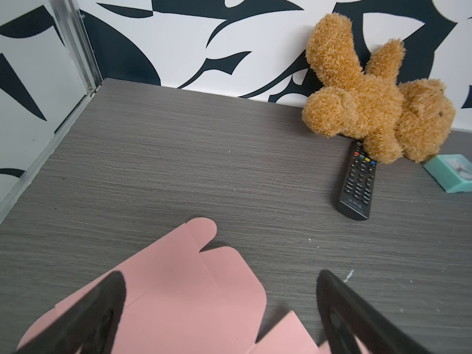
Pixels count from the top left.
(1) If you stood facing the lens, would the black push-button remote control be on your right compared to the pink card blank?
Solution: no
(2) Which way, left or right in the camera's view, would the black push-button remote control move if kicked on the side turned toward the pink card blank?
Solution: right
